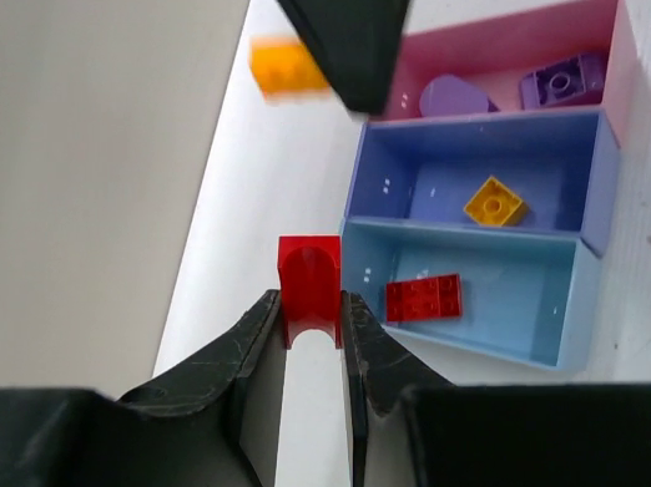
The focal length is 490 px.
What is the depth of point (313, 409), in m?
0.44
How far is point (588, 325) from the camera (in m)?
0.30
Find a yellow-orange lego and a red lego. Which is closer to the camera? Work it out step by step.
Yellow-orange lego: pixel (283, 67), depth ≈ 14.6 cm
Red lego: pixel (428, 298), depth ≈ 36.6 cm
Compare the depths: 14.6 < 36.6
Answer: yellow-orange lego
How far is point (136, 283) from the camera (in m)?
0.57
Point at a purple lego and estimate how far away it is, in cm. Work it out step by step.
Pixel: (447, 95)
Edge pixels: (421, 97), (484, 92)
Apparent size = √((484 - 421)² + (97 - 92)²) = 63 px
Physical size ≈ 5.1 cm
Distance = focal length × physical size / apparent size = 490 × 5.1 / 63 = 39.7 cm
